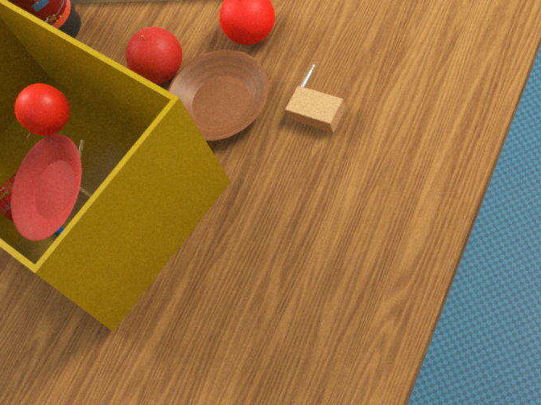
the box @ <315, 108> distance from lens (centimetres): 117.9
dist the box @ <315, 108> to the plate @ <46, 187> (centimetres): 38.1
more distant: pixel <362, 376> or pixel <290, 29>: pixel <290, 29>
